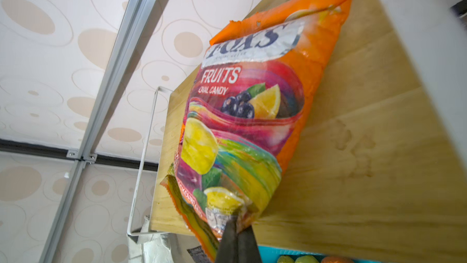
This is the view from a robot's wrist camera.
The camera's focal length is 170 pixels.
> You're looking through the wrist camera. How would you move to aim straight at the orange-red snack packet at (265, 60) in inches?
right by 0.6 inches, up by 3.0 inches
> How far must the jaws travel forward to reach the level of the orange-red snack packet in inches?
1.4 inches
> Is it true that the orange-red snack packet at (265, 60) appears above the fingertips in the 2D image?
yes
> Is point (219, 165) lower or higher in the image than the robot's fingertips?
higher
